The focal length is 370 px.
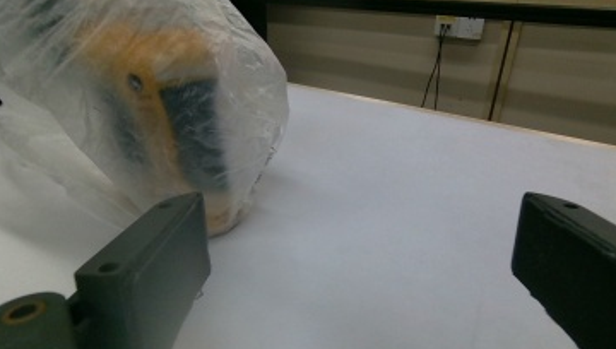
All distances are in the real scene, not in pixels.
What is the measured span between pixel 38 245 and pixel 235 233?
14.1 cm

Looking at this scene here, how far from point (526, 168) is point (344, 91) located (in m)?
1.47

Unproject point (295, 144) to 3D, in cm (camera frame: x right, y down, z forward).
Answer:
(-1.3, -3.2, 40.9)

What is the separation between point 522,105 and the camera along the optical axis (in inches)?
55.61

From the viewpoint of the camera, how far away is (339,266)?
24.7 centimetres

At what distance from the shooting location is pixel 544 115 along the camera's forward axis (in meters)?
1.38

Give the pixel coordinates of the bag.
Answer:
(136, 101)

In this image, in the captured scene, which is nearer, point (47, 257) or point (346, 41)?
point (47, 257)

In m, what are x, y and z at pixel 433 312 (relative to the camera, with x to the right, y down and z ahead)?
(0.073, 0.080, 0.211)

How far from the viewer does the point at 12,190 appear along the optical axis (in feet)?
1.13

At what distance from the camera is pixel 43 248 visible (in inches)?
10.76

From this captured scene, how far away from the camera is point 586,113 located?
4.258 feet

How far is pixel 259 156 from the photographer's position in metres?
0.27

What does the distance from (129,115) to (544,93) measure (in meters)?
1.52

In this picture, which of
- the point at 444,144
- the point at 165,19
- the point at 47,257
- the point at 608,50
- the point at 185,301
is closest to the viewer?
the point at 185,301

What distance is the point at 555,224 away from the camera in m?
0.08

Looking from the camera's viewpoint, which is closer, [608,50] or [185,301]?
[185,301]

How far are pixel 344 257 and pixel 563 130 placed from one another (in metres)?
1.48
